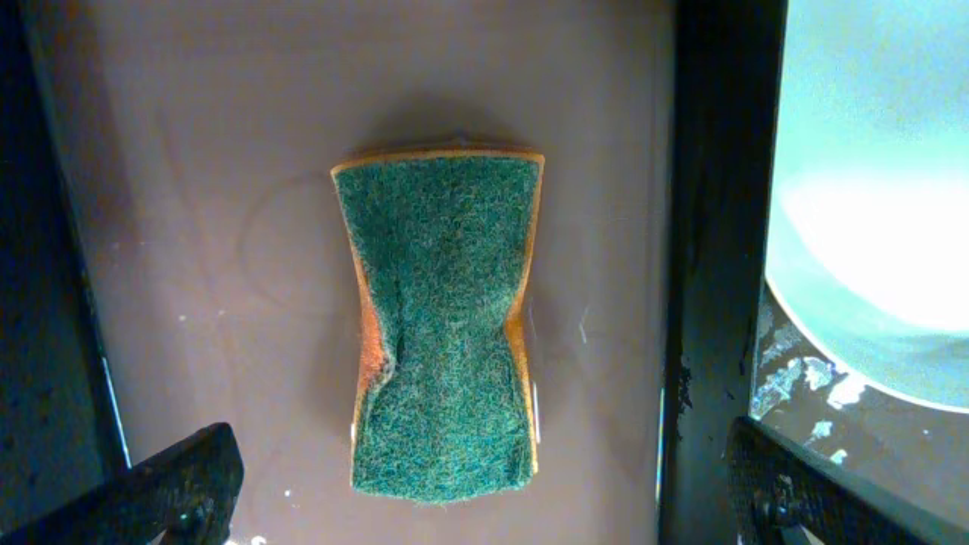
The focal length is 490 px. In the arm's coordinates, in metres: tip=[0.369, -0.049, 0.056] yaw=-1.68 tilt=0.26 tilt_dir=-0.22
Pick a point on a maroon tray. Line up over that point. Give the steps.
Maroon tray: at (197, 227)
Spot straight below the gripper: (478, 375)
Offset right in the image ~ -0.082 m
Offset up in the image ~ 0.036 m
Image right, in the arm's axes = (cos(yaw), sin(yaw)) = (cos(-1.68), sin(-1.68)) = (-0.109, -0.994)
Image up, in the arm's axes = (-sin(yaw), cos(yaw)) = (0.994, -0.109)
Move = offset right * image right + offset up * image up = -0.082 * (-0.109, -0.994) + 0.036 * (0.994, -0.109) = (0.045, 0.078) m
Goal = tip + move = (0.369, -0.049) + (0.045, 0.078) = (0.414, 0.029) m
Length of the move = sqrt(0.045**2 + 0.078**2) = 0.090 m
Lined up already (within 0.02 m)? 0.090 >= 0.02, so no
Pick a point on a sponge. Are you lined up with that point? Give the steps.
Sponge: at (441, 327)
Spot straight below the gripper: (478, 375)
Offset right in the image ~ -0.009 m
Offset up in the image ~ 0.013 m
Image right, in the arm's axes = (cos(yaw), sin(yaw)) = (cos(-1.68), sin(-1.68)) = (-0.109, -0.994)
Image up, in the arm's axes = (-sin(yaw), cos(yaw)) = (0.994, -0.109)
Move = offset right * image right + offset up * image up = -0.009 * (-0.109, -0.994) + 0.013 * (0.994, -0.109) = (0.014, 0.008) m
Goal = tip + move = (0.369, -0.049) + (0.014, 0.008) = (0.383, -0.041) m
Length of the move = sqrt(0.014**2 + 0.008**2) = 0.016 m
Lined up (within 0.02 m)? 0.016 < 0.02, so yes
